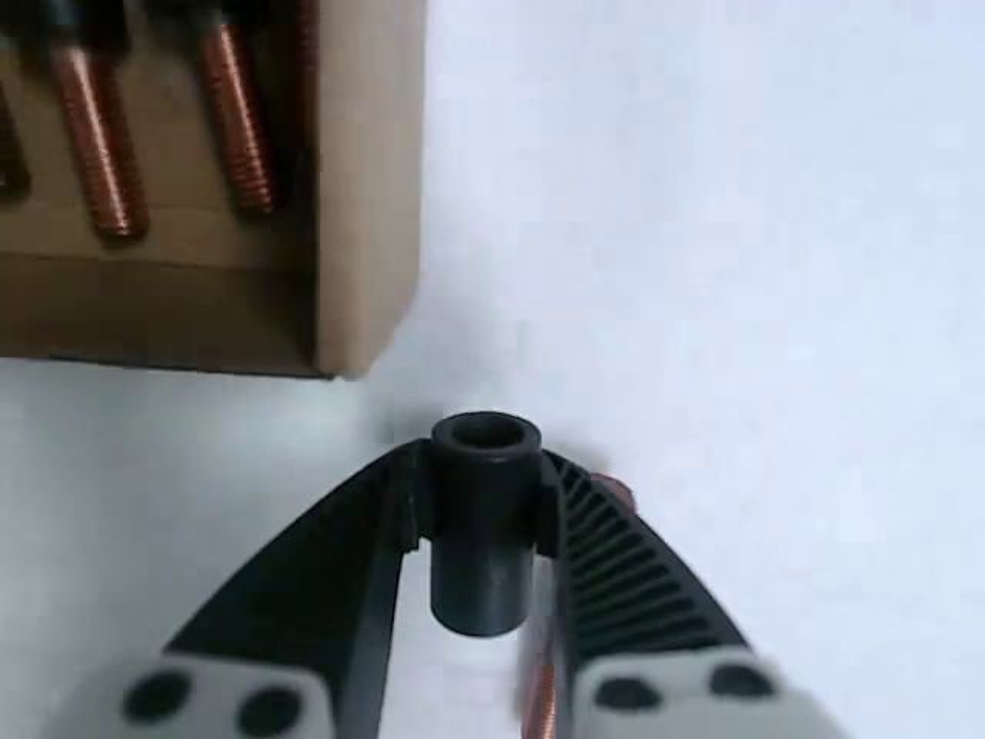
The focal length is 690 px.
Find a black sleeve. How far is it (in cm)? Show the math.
Pixel: (485, 522)
Opposite edges: (473, 636), (492, 411)
Size in the image = √((492 − 473)² + (636 − 411)²) = 226 px
Real size ≈ 4.2 cm
Distance = focal length × real size / size in the image = 690 × 4.2 / 226 = 12.8 cm
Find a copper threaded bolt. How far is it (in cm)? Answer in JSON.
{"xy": [534, 702], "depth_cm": 16.7}
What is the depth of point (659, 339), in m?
0.137
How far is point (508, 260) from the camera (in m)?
0.131
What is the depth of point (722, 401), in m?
0.142
